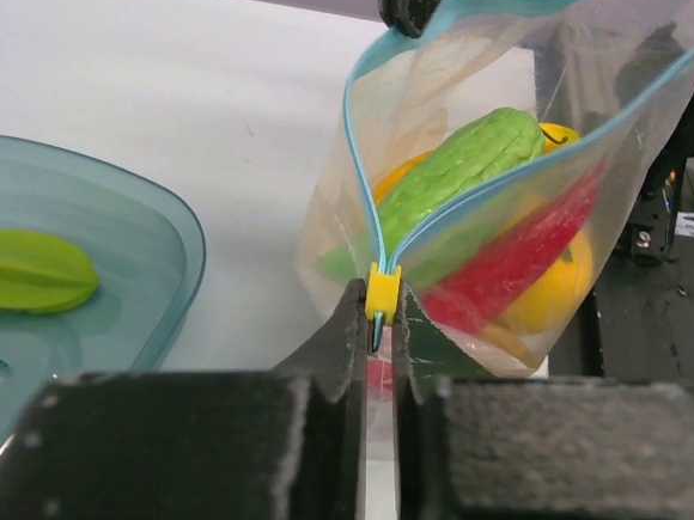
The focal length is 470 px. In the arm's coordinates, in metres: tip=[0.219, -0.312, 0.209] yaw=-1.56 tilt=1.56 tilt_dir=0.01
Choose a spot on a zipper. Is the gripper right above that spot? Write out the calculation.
Zipper: pixel (382, 291)
Going straight down, the gripper lands at: (360, 455)
Gap right in the picture ≈ -0.001 m
Gap up in the picture ≈ -0.012 m (measured in the arm's xy plane; from this camera angle, the point appears above the landing spot)
Picture right, in the arm's axes = (cos(yaw), sin(yaw)) = (cos(-1.56), sin(-1.56)) = (0.011, -1.000)
Picture up, in the arm's axes = (-sin(yaw), cos(yaw)) = (1.000, 0.011)
Move = gap right · picture right + gap up · picture up = -0.001 · (0.011, -1.000) + (-0.012) · (1.000, 0.011) = (-0.012, 0.001) m
New position = tip + move = (0.219, -0.312) + (-0.012, 0.001) = (0.207, -0.311) m
Length of the move = √((-0.012)² + 0.001²) = 0.012 m
Lined up (within 0.02 m)? 0.012 < 0.02, so yes
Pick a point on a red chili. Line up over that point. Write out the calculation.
Red chili: pixel (527, 251)
Going straight down, the gripper lands at: (360, 455)
Gap right in the picture ≈ 0.064 m
Gap up in the picture ≈ 0.042 m
Picture right, in the arm's axes = (cos(yaw), sin(yaw)) = (cos(-1.56), sin(-1.56)) = (0.011, -1.000)
Picture up, in the arm's axes = (-sin(yaw), cos(yaw)) = (1.000, 0.011)
Move = gap right · picture right + gap up · picture up = 0.064 · (0.011, -1.000) + 0.042 · (1.000, 0.011) = (0.043, -0.064) m
New position = tip + move = (0.219, -0.312) + (0.043, -0.064) = (0.262, -0.376) m
Length of the move = √(0.043² + (-0.064)²) = 0.077 m
Lined up before moving (within 0.02 m)? 0.077 ≥ 0.02, so no
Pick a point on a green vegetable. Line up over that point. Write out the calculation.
Green vegetable: pixel (479, 161)
Going straight down, the gripper lands at: (360, 455)
Gap right in the picture ≈ 0.041 m
Gap up in the picture ≈ 0.070 m
Picture right, in the arm's axes = (cos(yaw), sin(yaw)) = (cos(-1.56), sin(-1.56)) = (0.011, -1.000)
Picture up, in the arm's axes = (-sin(yaw), cos(yaw)) = (1.000, 0.011)
Move = gap right · picture right + gap up · picture up = 0.041 · (0.011, -1.000) + 0.070 · (1.000, 0.011) = (0.070, -0.040) m
New position = tip + move = (0.219, -0.312) + (0.070, -0.040) = (0.289, -0.352) m
Length of the move = √(0.070² + (-0.040)²) = 0.081 m
Lined up before moving (within 0.02 m)? 0.081 ≥ 0.02, so no
